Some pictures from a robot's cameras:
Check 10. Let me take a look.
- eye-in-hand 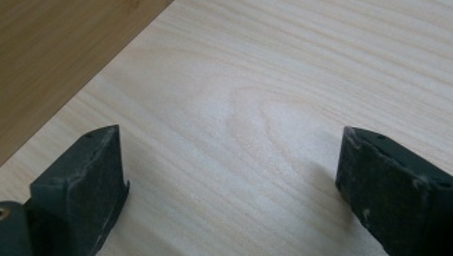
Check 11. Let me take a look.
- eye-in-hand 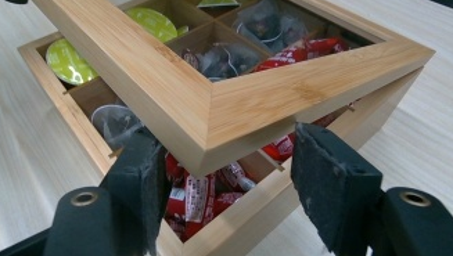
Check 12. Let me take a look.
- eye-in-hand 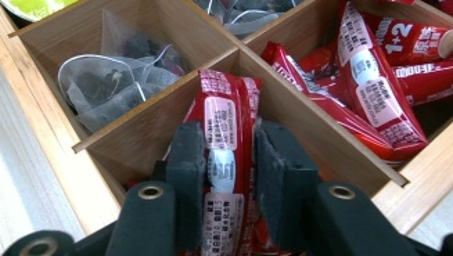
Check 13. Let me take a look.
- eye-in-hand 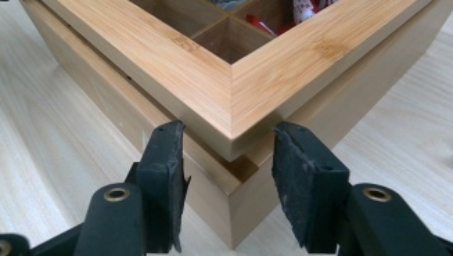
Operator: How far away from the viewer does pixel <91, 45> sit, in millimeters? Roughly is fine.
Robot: 167 millimeters.
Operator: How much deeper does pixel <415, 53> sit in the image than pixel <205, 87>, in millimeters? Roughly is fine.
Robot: 130 millimeters.
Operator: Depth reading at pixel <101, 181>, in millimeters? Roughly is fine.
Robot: 196 millimeters.
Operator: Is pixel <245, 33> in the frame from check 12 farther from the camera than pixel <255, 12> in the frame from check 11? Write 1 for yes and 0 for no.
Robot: 0
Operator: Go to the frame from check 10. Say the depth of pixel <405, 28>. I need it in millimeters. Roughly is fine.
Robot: 147 millimeters.
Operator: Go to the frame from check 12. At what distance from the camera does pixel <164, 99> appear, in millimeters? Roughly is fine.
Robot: 104 millimeters.
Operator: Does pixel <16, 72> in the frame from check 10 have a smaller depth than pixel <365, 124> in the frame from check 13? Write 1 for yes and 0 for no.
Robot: 1
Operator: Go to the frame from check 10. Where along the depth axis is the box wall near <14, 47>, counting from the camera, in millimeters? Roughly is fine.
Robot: 85 millimeters.
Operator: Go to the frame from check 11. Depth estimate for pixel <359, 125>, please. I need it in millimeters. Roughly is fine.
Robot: 197 millimeters.
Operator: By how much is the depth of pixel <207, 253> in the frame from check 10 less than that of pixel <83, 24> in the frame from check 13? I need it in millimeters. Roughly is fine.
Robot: 36 millimeters.
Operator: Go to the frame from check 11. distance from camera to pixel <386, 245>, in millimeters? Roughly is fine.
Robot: 67 millimeters.
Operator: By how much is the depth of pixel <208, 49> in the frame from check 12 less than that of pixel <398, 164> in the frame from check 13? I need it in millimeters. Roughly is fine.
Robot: 66 millimeters.
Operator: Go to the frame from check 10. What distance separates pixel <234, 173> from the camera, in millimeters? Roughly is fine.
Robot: 107 millimeters.
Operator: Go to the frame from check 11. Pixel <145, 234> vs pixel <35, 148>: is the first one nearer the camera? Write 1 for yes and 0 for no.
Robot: 1
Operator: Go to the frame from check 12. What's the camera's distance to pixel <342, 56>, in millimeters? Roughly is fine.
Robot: 123 millimeters.
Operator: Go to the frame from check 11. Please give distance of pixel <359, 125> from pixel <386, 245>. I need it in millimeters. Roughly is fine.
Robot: 142 millimeters.
